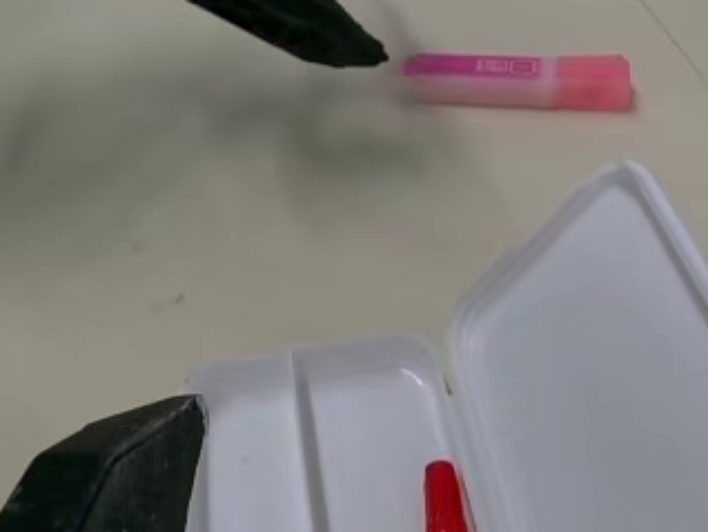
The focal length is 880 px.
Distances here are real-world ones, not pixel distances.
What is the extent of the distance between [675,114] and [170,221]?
0.738ft

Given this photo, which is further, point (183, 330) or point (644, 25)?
point (644, 25)

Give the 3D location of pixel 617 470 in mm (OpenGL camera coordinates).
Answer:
(65, -51, -208)

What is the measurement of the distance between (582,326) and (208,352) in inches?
5.47

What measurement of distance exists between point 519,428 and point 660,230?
6.9cm

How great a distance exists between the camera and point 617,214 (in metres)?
0.235

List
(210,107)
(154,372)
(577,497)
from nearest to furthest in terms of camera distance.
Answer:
(577,497) < (154,372) < (210,107)

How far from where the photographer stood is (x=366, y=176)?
0.371m

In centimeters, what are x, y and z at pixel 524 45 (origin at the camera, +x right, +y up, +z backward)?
(8.4, 10.7, -42.9)

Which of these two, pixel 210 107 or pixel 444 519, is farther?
pixel 210 107

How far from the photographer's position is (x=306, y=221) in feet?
1.165

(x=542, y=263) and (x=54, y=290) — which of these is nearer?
(x=542, y=263)

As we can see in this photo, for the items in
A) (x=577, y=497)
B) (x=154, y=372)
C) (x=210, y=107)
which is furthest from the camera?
(x=210, y=107)

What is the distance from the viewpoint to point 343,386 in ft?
0.962

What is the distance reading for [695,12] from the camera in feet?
1.446

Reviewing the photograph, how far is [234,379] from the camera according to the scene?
30.1cm

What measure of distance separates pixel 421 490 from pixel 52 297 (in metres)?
0.168

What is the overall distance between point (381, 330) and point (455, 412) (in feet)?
0.160

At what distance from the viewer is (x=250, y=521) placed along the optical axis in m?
0.260

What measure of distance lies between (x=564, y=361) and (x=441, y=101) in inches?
7.59

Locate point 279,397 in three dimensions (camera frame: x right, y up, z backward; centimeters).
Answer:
(-2.5, -4.5, -29.3)

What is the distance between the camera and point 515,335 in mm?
259

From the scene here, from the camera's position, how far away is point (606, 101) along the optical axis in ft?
1.265
